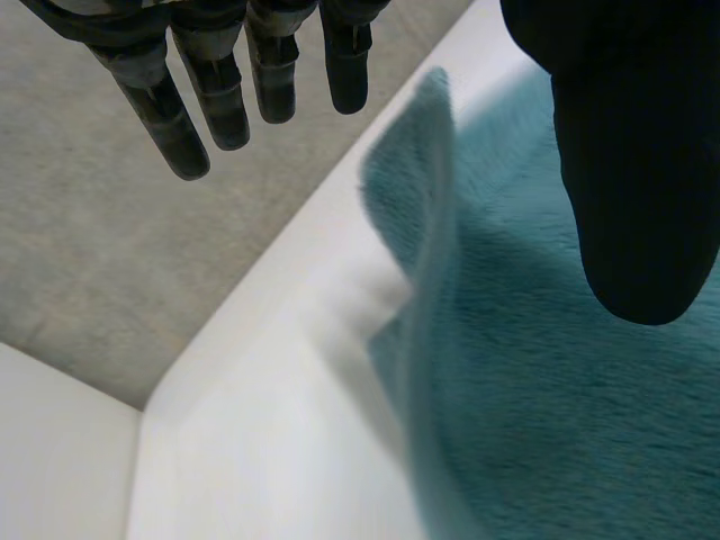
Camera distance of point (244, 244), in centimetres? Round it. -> About 52 cm.
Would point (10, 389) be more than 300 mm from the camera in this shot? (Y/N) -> Y
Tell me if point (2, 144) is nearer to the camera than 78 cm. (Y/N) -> Y
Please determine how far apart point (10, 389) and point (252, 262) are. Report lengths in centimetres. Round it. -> It's about 26 cm.
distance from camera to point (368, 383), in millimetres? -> 244 mm, roughly.
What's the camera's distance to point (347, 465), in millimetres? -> Close to 209 mm.
